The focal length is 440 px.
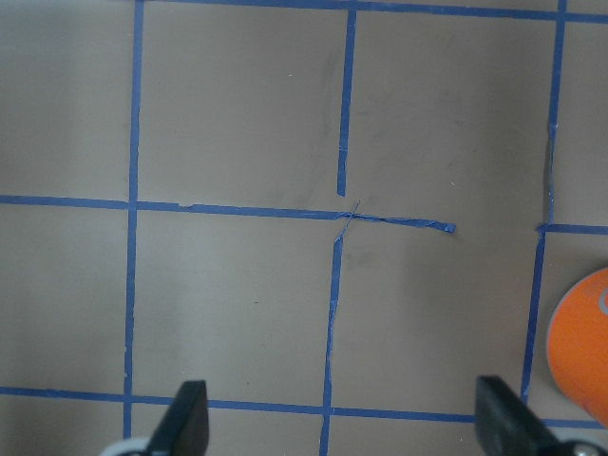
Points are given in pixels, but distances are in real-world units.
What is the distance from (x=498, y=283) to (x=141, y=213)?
16.91 inches

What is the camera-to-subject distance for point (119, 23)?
50.1cm

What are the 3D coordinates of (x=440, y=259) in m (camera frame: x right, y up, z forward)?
(0.159, -0.036, 0.519)

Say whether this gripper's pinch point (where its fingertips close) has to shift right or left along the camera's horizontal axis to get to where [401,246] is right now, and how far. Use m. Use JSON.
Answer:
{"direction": "right", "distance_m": 0.101}

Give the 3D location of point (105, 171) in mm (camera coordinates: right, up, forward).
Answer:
(-233, 68, 516)

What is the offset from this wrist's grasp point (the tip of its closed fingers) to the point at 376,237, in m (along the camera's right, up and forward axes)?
(0.072, 0.048, 0.358)

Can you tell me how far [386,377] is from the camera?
0.532 meters

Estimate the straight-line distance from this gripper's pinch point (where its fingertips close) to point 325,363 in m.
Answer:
0.386

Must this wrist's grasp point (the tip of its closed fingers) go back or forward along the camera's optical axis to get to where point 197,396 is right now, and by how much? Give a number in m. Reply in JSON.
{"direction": "back", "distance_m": 0.027}

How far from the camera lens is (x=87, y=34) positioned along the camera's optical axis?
0.503 metres

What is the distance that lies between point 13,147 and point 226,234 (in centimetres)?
27.0

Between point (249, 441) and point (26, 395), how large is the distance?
11.11 inches

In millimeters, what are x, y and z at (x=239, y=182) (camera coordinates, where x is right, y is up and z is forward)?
(-76, 55, 515)

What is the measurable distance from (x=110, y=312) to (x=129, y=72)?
11.14 inches

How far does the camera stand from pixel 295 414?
0.538 meters

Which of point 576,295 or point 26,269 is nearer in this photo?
point 576,295

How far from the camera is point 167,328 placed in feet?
1.743

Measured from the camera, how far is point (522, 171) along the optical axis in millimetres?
508

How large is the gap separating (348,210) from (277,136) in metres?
0.118

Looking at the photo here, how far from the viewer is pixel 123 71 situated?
0.506m

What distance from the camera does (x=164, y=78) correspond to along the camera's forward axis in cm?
50.6

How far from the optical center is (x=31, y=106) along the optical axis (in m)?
0.511

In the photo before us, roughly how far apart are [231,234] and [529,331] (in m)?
0.373
